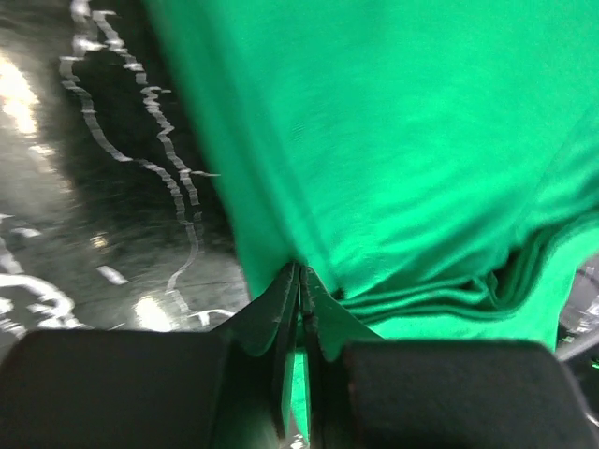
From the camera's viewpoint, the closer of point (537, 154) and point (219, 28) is point (219, 28).
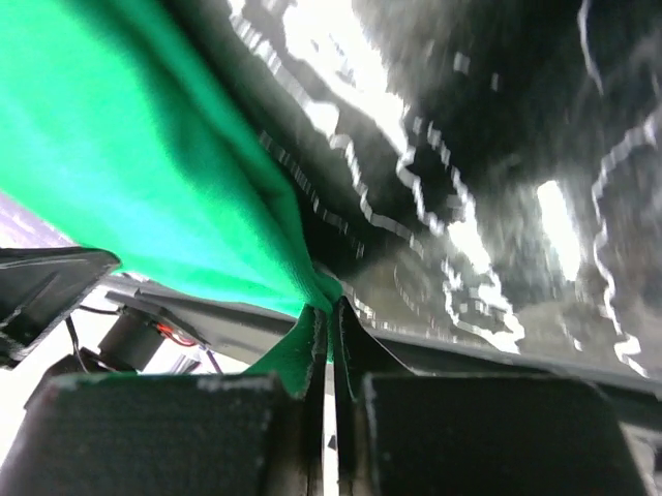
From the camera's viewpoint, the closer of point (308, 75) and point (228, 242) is point (308, 75).
